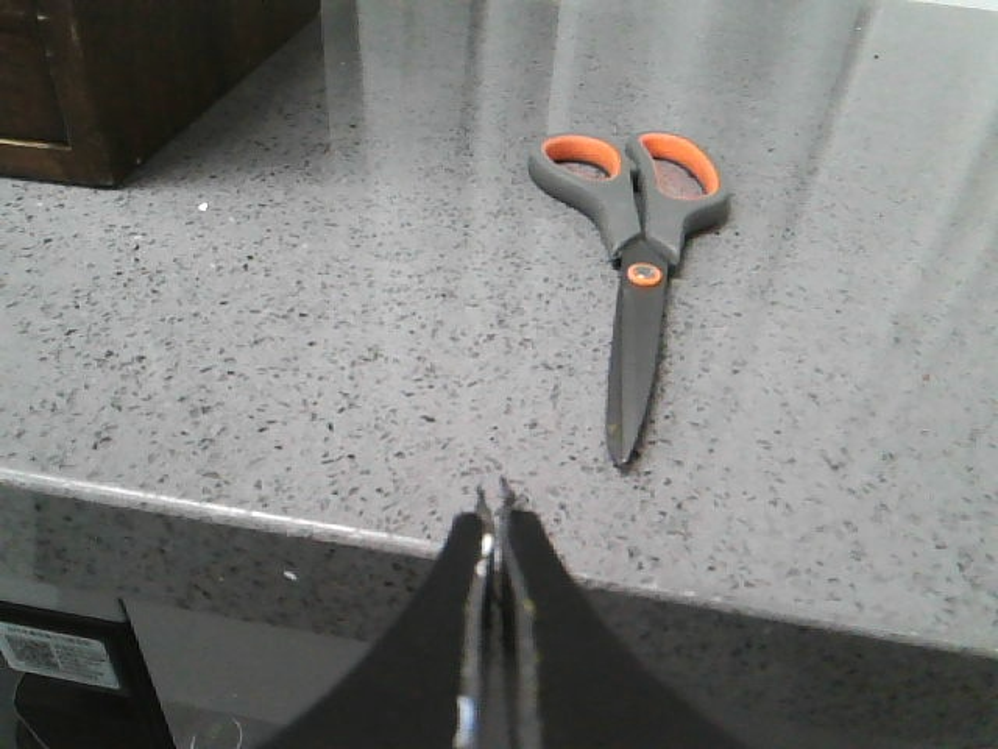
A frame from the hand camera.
Does this frame include the scissors? (Y/N)
Y
